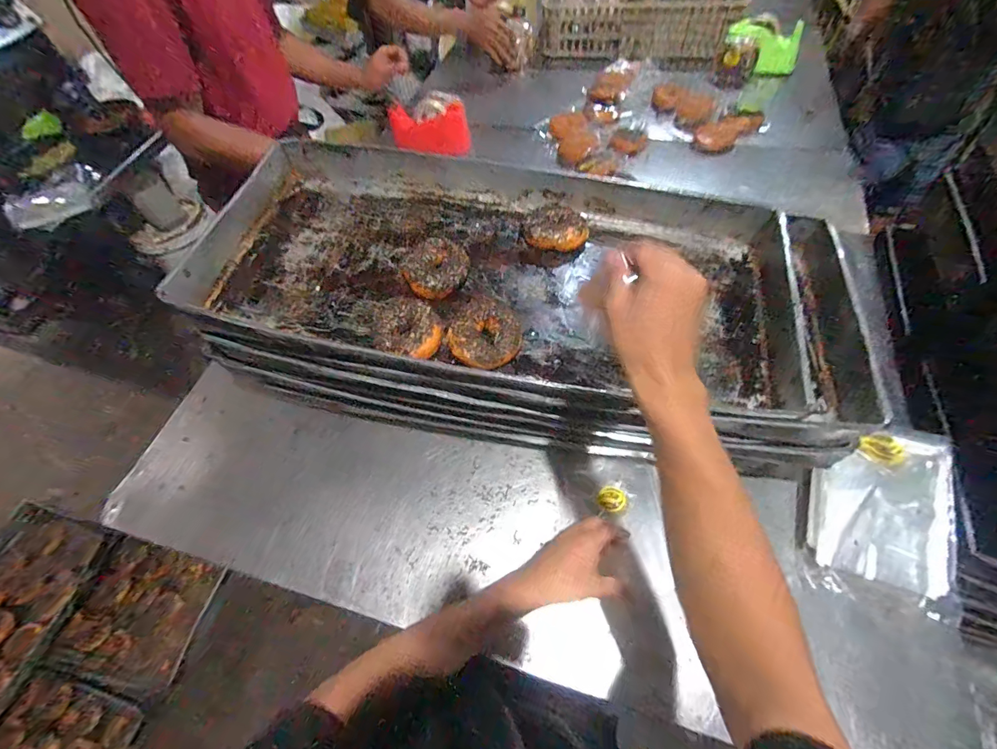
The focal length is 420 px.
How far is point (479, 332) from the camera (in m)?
0.542
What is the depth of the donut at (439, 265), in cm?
62.0
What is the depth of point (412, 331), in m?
0.542
